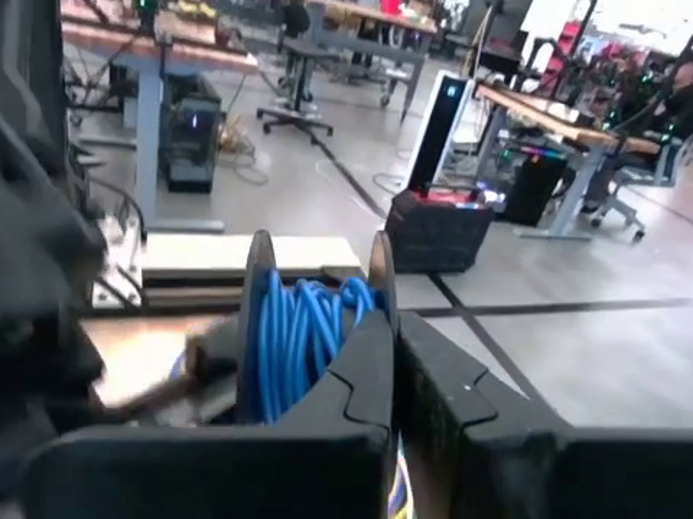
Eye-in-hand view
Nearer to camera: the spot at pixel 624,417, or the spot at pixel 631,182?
The spot at pixel 624,417.
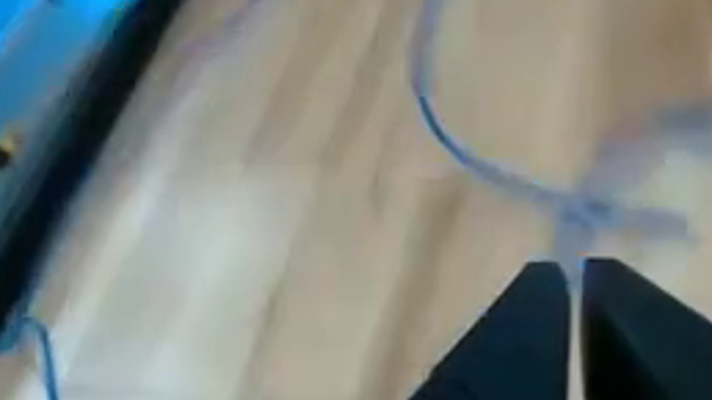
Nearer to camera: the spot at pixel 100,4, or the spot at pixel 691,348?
The spot at pixel 691,348.
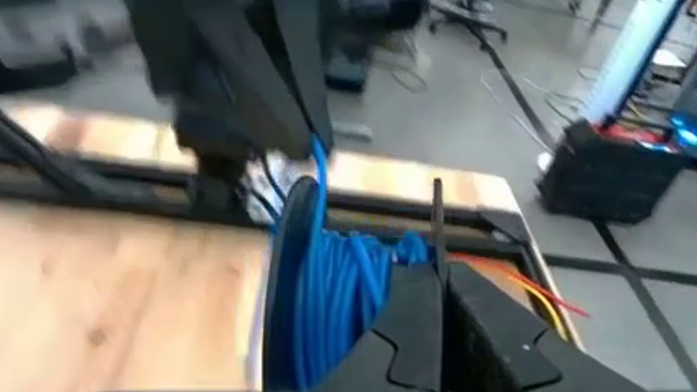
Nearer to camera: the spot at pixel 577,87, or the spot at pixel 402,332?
The spot at pixel 402,332.
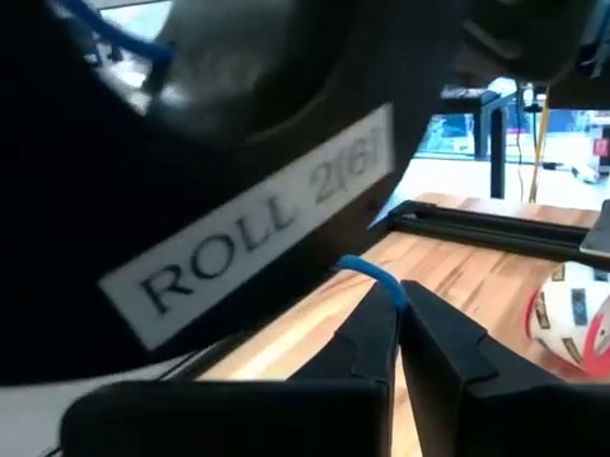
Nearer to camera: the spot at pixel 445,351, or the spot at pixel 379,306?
The spot at pixel 445,351.
